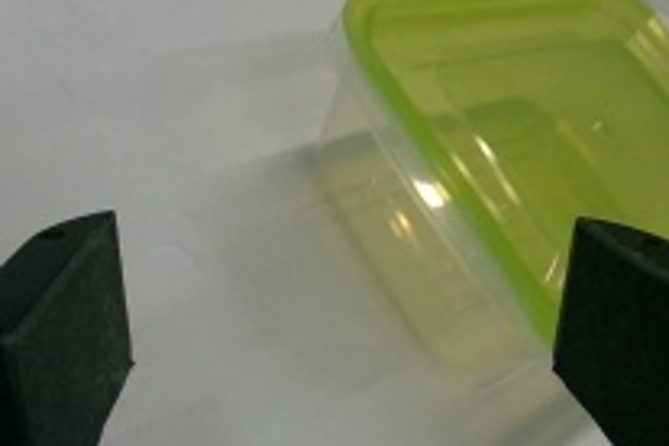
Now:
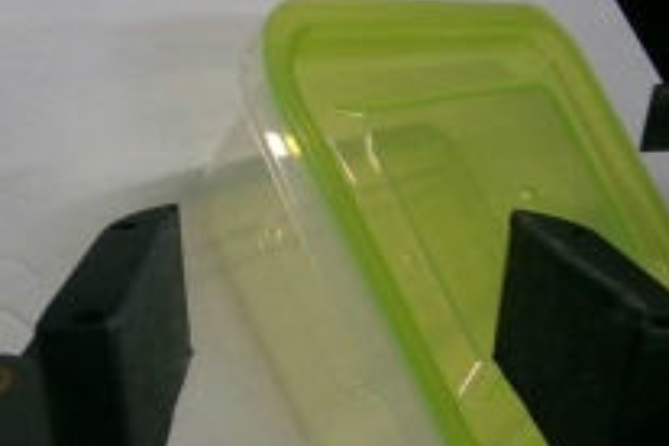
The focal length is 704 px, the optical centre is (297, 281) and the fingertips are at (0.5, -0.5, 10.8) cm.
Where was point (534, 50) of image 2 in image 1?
[604, 11]
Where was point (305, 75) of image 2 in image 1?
[384, 46]
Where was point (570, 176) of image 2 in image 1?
[653, 119]
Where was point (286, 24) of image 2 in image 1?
[359, 5]
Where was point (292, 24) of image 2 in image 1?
[364, 5]
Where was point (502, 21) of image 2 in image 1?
out of view
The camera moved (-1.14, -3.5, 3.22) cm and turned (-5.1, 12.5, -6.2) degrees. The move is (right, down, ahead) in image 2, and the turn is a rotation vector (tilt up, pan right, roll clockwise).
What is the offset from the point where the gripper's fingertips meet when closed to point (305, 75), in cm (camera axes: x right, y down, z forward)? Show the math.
Match in image 1: (384, 46)
Lens distortion: small
Corrected for the turn = (384, 46) rotated by (5.1, -12.5, 6.2) degrees = (259, -21)
Disparity in y = -21 - 75 = -96 px
Pixels from centre = -21 - 281 = -302 px
Depth = (focal length × move down - pixels from centre × move ahead) / disparity = (704 × (-3.5) - (-302) × 3.22) / (-96) = (-2464 - (-972.44)) / (-96) = -1491.56 / (-96) = 15.5 cm
Right of the camera = (x - centre x) × depth / focal length = (305 - 297) × 15.5 / 704 = 0.2 cm
Down from the camera = (y - centre y) × depth / focal length = (75 - 281) × 15.5 / 704 = -4.5 cm
From the fingertips = (right, down, depth) - fingertips = (0.2, -4.5, 15.5) - (0.5, -0.5, 10.8) = (-0.3, -4.0, 4.7) cm
If I closed now, would that point be between the fingertips? no
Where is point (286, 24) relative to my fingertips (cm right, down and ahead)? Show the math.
Match in image 1: (359, 5)
Lens distortion: small
Corrected for the turn = (359, 5) rotated by (5.1, -12.5, 6.2) degrees = (239, -70)
Disparity in y = -70 - 24 = -94 px
Pixels from centre = -70 - 281 = -351 px
Depth = (focal length × move down - pixels from centre × move ahead) / disparity = (704 × (-3.5) - (-351) × 3.22) / (-94) = (-2464 - (-1130.22)) / (-94) = -1333.78 / (-94) = 14.2 cm
Right of the camera = (x - centre x) × depth / focal length = (286 - 297) × 14.2 / 704 = -0.2 cm
Down from the camera = (y - centre y) × depth / focal length = (24 - 281) × 14.2 / 704 = -5.2 cm
From the fingertips = (right, down, depth) - fingertips = (-0.2, -5.2, 14.2) - (0.5, -0.5, 10.8) = (-0.7, -4.7, 3.4) cm
If I closed now, would that point be between the fingertips? no
